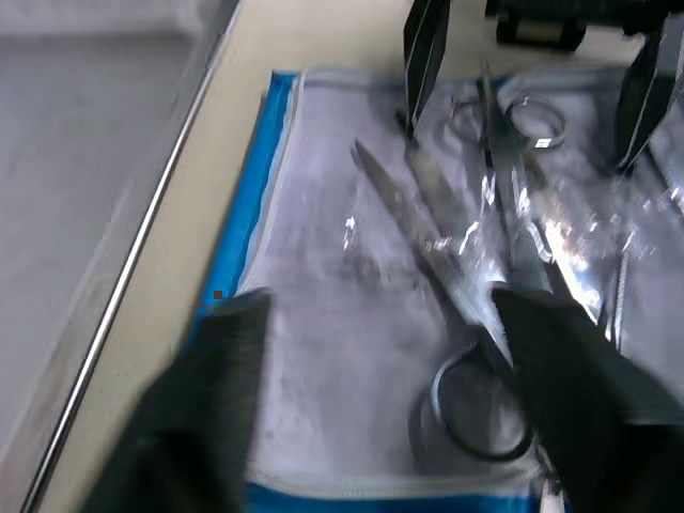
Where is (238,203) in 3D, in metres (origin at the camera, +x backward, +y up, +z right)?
(-0.146, 0.018, -0.037)

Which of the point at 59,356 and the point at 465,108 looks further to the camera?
the point at 465,108

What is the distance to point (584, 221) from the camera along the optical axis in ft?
0.444

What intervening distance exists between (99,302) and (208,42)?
0.156 metres

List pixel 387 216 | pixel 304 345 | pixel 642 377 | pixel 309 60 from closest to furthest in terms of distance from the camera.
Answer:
pixel 642 377
pixel 304 345
pixel 387 216
pixel 309 60

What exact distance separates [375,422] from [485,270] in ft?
0.180

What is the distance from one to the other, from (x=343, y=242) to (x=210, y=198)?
5.8 cm

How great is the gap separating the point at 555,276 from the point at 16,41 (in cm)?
31.9

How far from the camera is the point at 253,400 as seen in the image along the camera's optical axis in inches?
2.93

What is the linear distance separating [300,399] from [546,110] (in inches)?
5.72

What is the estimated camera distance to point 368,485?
9.8 cm

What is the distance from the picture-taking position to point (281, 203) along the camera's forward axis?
15.1 cm

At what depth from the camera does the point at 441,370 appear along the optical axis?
111mm

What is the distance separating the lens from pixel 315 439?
0.343ft

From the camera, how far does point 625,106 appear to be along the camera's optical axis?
14.9 cm

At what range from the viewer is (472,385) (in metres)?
0.108

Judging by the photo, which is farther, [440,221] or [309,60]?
[309,60]

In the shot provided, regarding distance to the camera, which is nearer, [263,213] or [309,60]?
[263,213]

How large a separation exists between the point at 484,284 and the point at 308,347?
2.14 inches

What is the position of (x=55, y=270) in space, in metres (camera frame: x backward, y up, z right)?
(-0.148, -0.005, -0.103)

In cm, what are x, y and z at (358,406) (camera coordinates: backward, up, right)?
(-10.8, -3.9, 0.4)

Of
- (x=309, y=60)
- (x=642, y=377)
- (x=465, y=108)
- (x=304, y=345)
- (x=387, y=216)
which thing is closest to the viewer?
(x=642, y=377)

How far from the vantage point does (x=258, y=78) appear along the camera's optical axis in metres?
0.202
